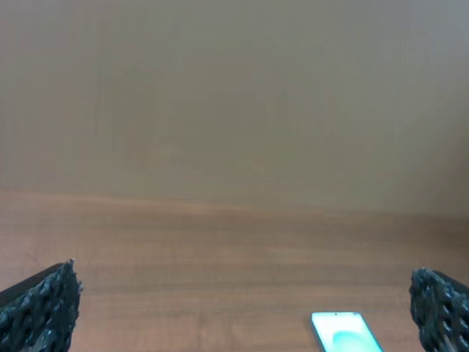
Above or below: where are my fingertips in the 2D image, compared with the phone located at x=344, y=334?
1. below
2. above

2

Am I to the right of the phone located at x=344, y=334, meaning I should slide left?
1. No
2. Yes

1

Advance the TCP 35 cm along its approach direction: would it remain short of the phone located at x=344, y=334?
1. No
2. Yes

1

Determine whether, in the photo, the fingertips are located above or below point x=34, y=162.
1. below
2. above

1

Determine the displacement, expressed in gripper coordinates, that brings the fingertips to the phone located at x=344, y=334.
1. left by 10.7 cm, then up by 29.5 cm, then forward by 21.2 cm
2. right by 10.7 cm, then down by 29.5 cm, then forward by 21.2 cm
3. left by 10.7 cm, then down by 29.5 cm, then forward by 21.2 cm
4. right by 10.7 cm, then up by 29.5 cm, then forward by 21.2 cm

2

